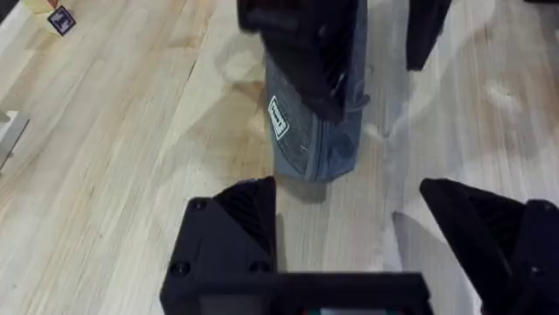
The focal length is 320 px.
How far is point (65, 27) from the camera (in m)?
0.433
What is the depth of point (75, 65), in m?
0.406
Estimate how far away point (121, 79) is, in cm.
38.7
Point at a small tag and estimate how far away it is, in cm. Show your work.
Location: (280, 123)
Opposite edges: (272, 96), (283, 135)
Apparent span = √((283 - 272)² + (135 - 96)²) = 41 px
Real span ≈ 3.8 cm
Depth = focal length · real span / apparent span = 320 · 3.8 / 41 = 29.7 cm
